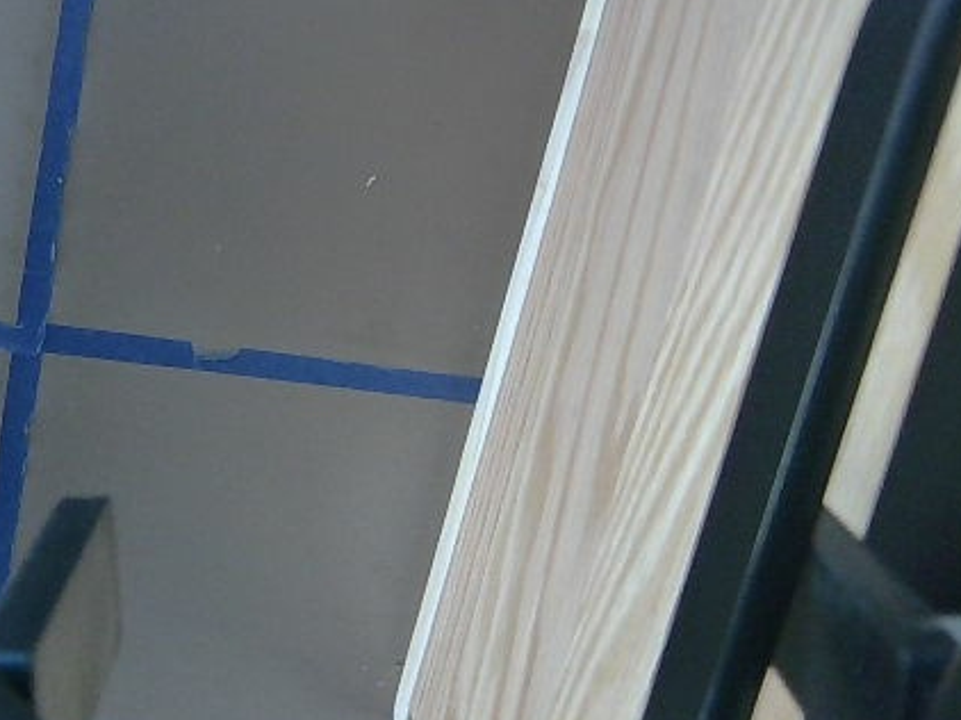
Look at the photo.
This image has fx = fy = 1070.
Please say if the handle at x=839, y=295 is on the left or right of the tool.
right

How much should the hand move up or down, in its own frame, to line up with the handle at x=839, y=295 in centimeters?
4.3 up

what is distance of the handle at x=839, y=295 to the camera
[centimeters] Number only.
12.0

